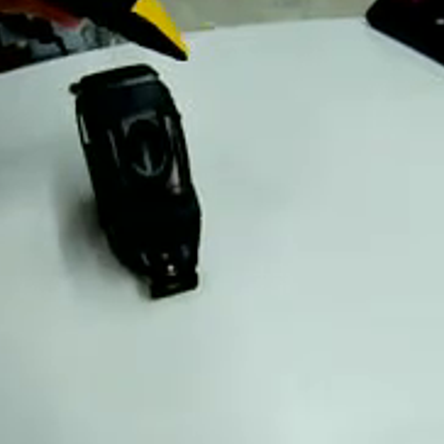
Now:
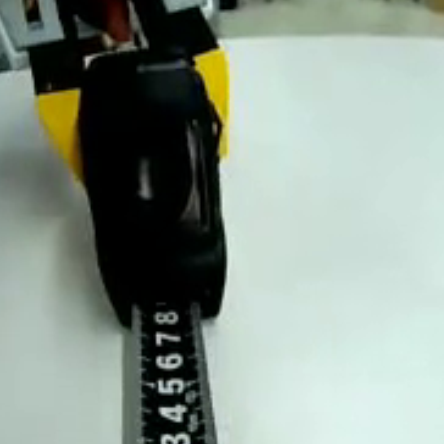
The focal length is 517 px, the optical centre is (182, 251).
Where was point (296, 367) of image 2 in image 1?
[255, 286]
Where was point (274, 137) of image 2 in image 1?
[209, 122]
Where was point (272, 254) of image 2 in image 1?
[223, 212]
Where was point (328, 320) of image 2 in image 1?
[272, 253]
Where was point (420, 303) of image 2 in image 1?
[338, 234]
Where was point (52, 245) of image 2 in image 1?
[51, 226]
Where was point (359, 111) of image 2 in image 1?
[276, 93]
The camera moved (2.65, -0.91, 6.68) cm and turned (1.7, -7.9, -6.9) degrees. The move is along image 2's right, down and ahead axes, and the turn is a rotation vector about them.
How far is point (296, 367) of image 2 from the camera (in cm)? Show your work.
In image 1: (255, 286)
Lens distortion: small
Without the rotation = (255, 286) rotated by (-1.7, 7.9, 6.9) degrees = (324, 316)
Shift in y = 316 - 367 = -51 px
Pixels from centre = 316 - 251 = 65 px
Depth = (focal length * move down - pixels from centre * move ahead) / shift = (517 * (-0.91) - 65 * 6.68) / (-51) = (-470.47 - 434.2) / (-51) = -904.67 / (-51) = 17.7 cm
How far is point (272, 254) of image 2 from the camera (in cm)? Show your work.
In image 1: (223, 212)
Lens distortion: small
Without the rotation = (223, 212) rotated by (-1.7, 7.9, 6.9) degrees = (299, 236)
Shift in x = 299 - 272 = 27 px
Pixels from centre = 299 - 182 = 117 px
Depth = (focal length * move right - pixels from centre * move ahead) / shift = (517 * 2.65 - 117 * 6.68) / 27 = (1370.05 - 781.56) / 27 = 588.49 / 27 = 21.8 cm
